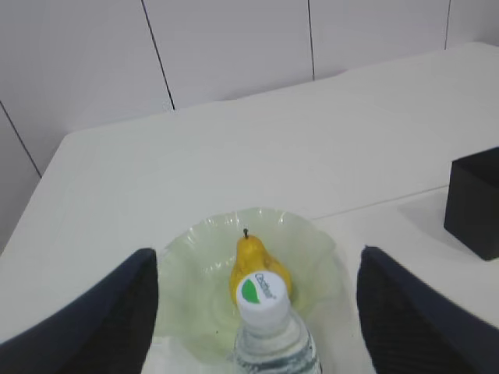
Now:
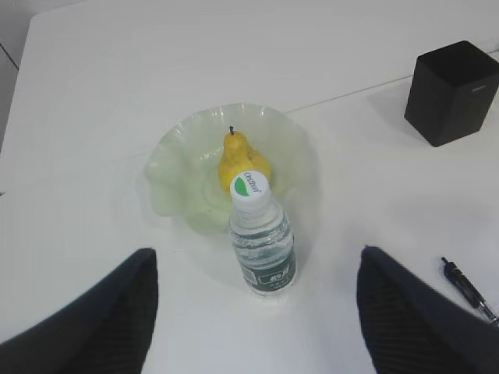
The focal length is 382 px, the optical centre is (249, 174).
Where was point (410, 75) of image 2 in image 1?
[445, 185]
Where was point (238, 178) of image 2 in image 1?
[247, 281]
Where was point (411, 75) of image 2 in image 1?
[446, 185]
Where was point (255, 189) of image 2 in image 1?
[268, 295]
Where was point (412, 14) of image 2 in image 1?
[436, 128]
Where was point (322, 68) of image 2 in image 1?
[346, 177]
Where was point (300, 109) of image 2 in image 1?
[324, 217]
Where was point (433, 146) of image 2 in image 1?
[484, 259]
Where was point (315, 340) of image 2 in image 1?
out of view
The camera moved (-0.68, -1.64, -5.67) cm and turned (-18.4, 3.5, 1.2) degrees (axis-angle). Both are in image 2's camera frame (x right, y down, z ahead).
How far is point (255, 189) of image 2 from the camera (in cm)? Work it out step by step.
Same point in image 1: (268, 295)
Lens distortion: small
Corrected for the turn = (268, 295) rotated by (18.4, -3.5, -1.2) degrees = (245, 168)
Disparity in y = 168 − 189 = -21 px
Pixels from centre = 168 − 174 = -6 px
Depth = (focal length × move down − pixels from centre × move ahead) ÷ disparity = (382 × (-1.64) − (-6) × (-5.67)) ÷ (-21) = (-626.48 − 34.02) ÷ (-21) = -660.5 ÷ (-21) = 31.5 cm
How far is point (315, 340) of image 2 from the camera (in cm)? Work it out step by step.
Same point in image 1: out of view, so can't triangulate
Depth ≈ 39.2 cm
